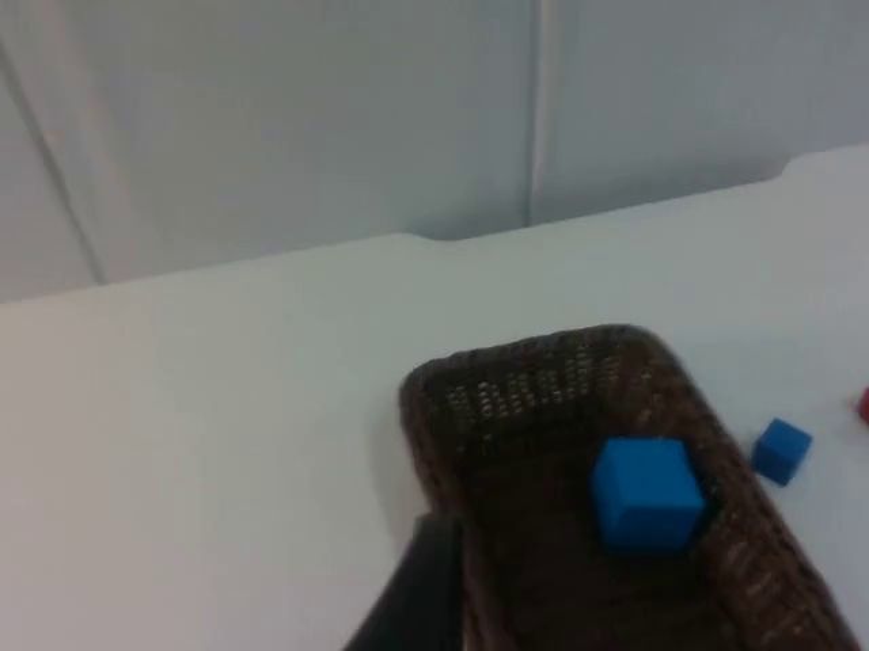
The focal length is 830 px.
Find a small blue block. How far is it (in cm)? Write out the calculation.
Position in the image: (782, 446)
Edge pixels: (766, 475), (794, 425)
Size in the image = sqrt((794 - 766)^2 + (475 - 425)^2) = 57 px
True size ≈ 3.9 cm
Distance = focal length * true size / size in the image = 830 * 3.9 / 57 = 56.8 cm
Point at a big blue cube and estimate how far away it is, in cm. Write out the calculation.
Position in the image: (649, 502)
Edge pixels: (647, 438), (647, 551)
Size in the image = 551 - 438 = 113 px
True size ≈ 6.9 cm
Distance = focal length * true size / size in the image = 830 * 6.9 / 113 = 50.7 cm
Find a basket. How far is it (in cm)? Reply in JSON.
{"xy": [508, 423], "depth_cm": 59.5}
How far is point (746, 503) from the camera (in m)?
0.484
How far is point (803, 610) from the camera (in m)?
0.442
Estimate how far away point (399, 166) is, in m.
0.733
